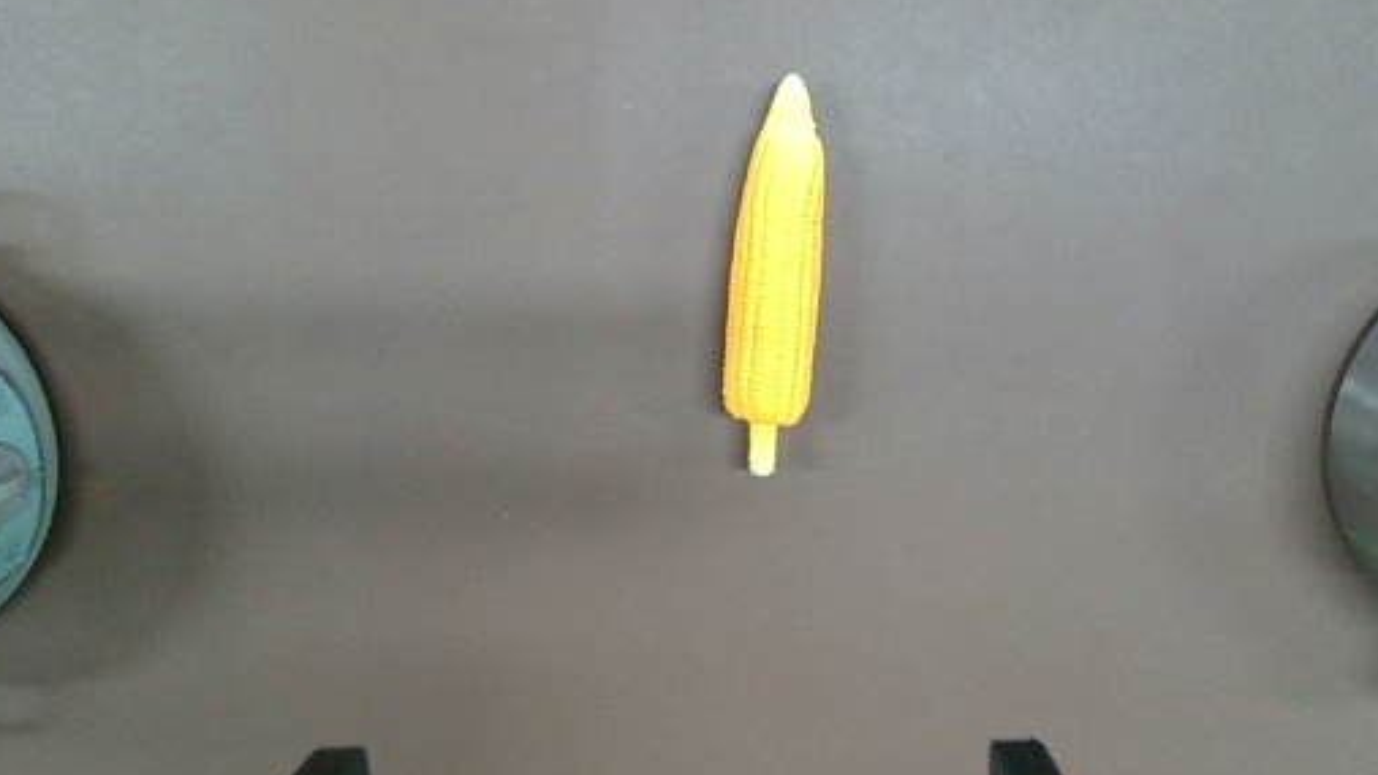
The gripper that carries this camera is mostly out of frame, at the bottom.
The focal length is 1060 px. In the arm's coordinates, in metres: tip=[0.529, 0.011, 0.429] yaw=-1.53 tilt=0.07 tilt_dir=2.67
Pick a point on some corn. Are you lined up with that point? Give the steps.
Corn: pixel (778, 276)
Going straight down, the gripper lands at: (751, 359)
Error right in the image ≈ 0.015 m
Error up in the image ≈ 0.042 m
Image right, in the arm's axes = (cos(yaw), sin(yaw)) = (cos(-1.53), sin(-1.53)) = (0.041, -0.999)
Image up, in the arm's axes = (-sin(yaw), cos(yaw)) = (0.999, 0.041)
Move = error right × image right + error up × image up = 0.015 × (0.041, -0.999) + 0.042 × (0.999, 0.041) = (0.043, -0.013) m
New position = tip + move = (0.529, 0.011) + (0.043, -0.013) = (0.572, -0.002) m
Length of the move = √(0.043² + (-0.013)²) = 0.045 m
Lined up (within 0.02 m)? 0.045 ≥ 0.02, so no
